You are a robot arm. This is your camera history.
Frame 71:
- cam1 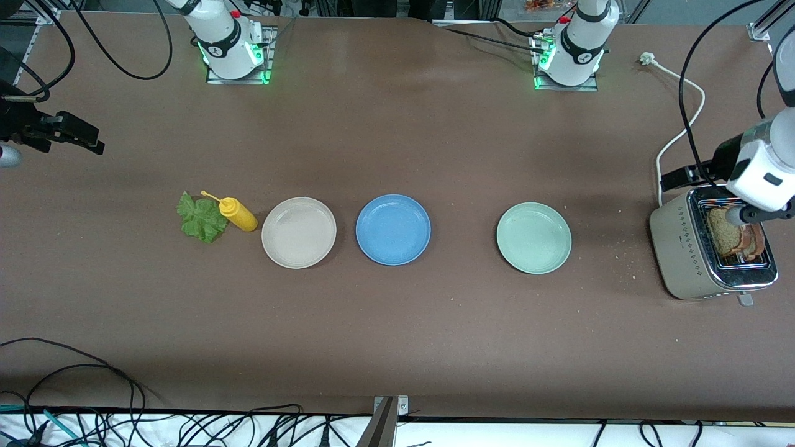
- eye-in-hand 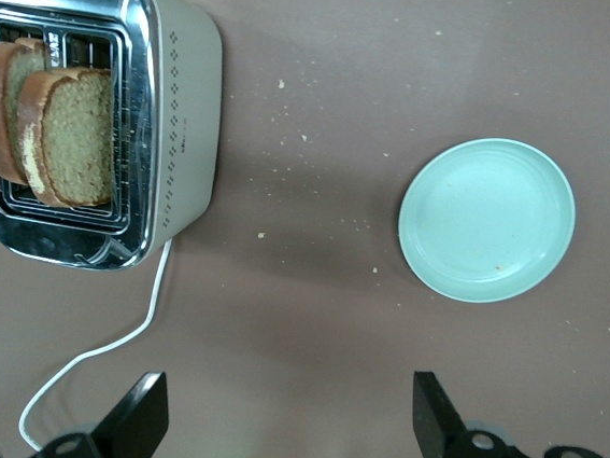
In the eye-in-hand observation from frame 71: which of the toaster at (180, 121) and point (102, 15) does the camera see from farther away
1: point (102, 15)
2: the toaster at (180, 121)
2

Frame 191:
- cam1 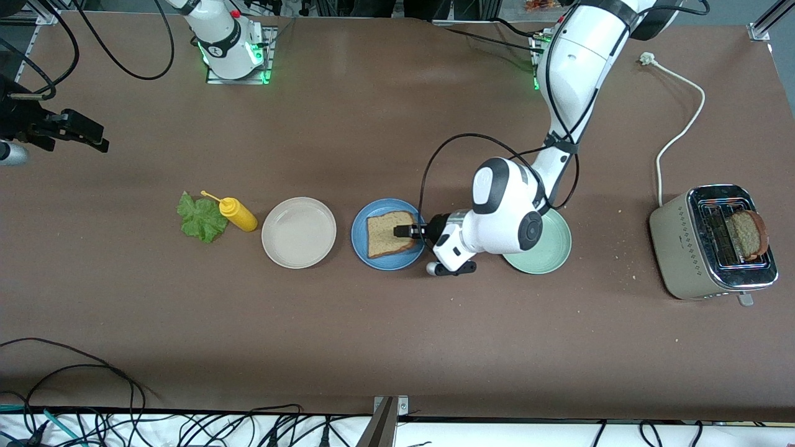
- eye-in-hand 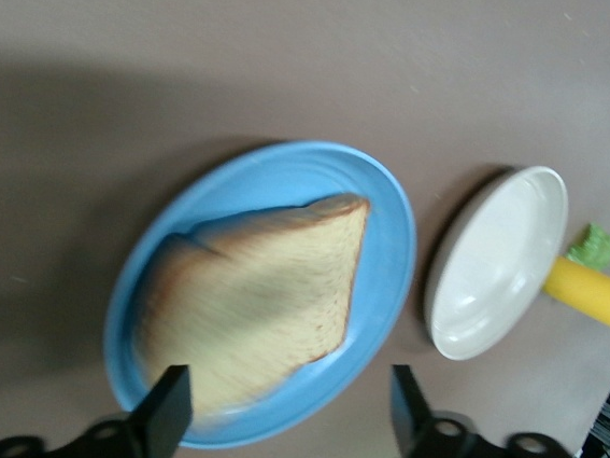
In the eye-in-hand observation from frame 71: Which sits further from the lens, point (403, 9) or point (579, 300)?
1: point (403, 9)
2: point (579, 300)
2

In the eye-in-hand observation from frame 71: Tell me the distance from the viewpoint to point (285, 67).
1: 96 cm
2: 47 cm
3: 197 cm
2

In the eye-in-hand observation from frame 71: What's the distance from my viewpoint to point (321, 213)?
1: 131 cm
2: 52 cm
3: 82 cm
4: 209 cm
2

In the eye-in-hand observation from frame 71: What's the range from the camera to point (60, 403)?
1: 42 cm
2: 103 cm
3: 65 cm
3

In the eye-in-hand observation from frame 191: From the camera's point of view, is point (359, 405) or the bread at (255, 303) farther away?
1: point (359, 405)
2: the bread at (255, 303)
1

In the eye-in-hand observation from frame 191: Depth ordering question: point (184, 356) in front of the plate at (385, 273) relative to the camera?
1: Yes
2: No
1

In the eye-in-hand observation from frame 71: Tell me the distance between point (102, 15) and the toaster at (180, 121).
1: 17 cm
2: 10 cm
2

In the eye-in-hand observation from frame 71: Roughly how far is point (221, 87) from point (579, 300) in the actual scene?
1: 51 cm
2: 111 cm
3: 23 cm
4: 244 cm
1

